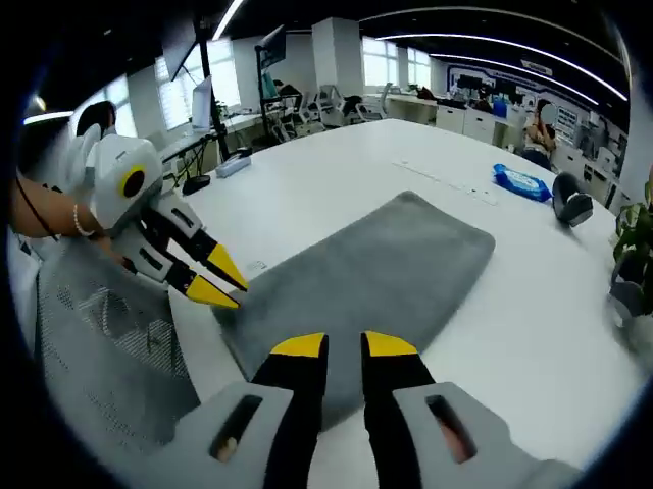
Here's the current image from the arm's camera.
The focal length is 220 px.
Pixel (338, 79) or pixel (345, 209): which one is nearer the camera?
Pixel (345, 209) is closer to the camera.
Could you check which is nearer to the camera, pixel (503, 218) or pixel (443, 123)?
Pixel (503, 218) is nearer the lens.
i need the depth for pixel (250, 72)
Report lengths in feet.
About 10.6 ft.
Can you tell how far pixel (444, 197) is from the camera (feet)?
It's about 1.3 ft away.
